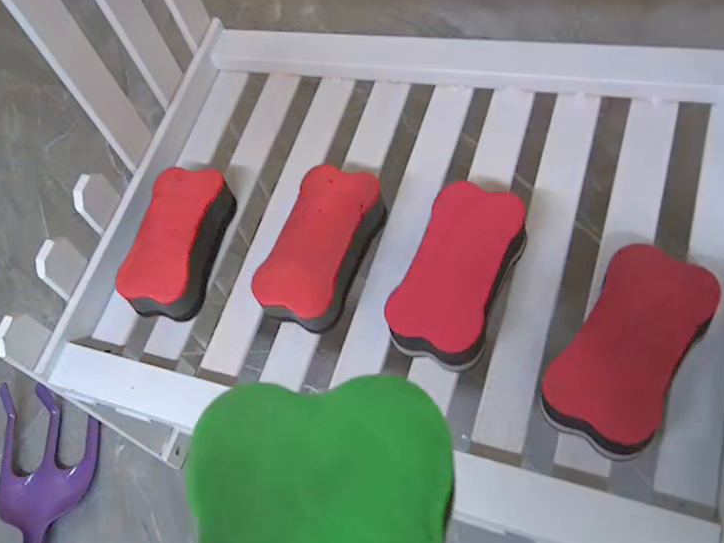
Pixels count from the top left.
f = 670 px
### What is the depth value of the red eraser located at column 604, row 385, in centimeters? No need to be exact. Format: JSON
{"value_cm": 24}

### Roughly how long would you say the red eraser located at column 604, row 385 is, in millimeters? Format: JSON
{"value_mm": 73}

